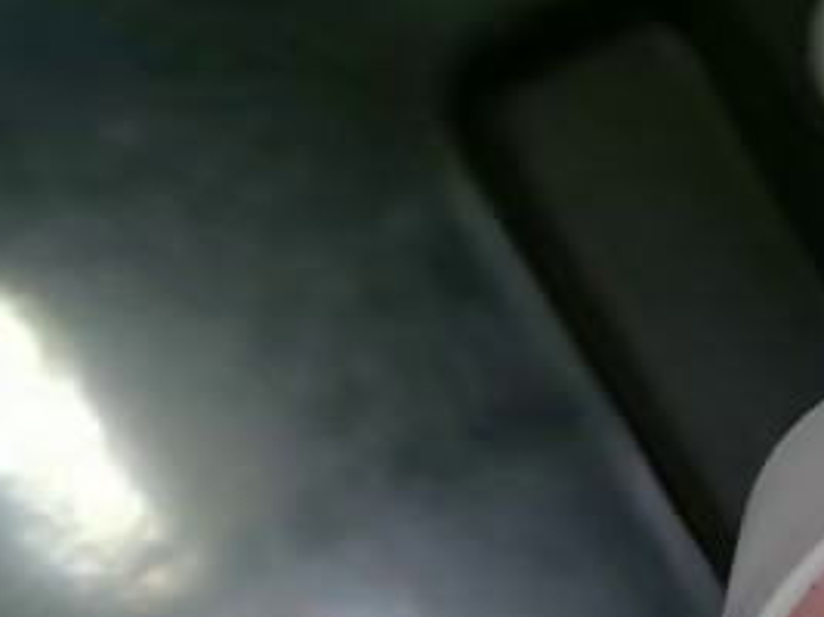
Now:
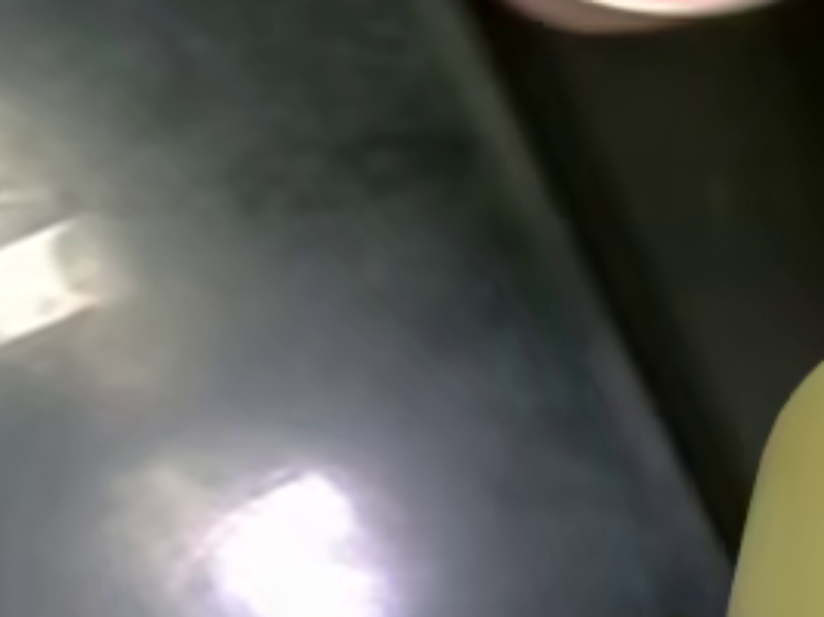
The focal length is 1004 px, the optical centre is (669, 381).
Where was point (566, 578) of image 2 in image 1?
out of view
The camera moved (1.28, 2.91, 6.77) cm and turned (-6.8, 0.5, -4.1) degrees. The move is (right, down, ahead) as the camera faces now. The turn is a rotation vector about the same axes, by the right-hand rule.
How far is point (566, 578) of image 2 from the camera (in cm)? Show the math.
Match in image 1: out of view, so can't triangulate
Estimated depth: about 24.2 cm
